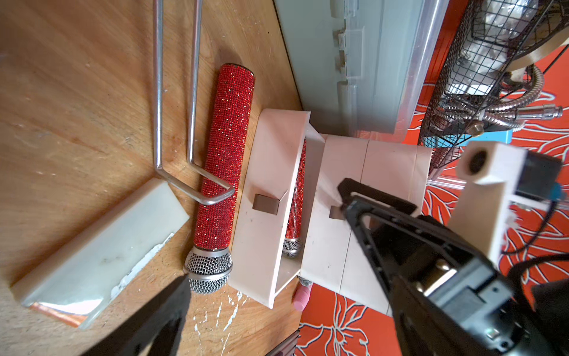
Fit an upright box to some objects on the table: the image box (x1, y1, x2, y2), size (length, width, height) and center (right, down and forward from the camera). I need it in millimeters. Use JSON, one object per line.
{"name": "white rectangular block", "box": [12, 178, 189, 328], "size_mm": [97, 44, 20], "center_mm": [-128, 48, 157]}

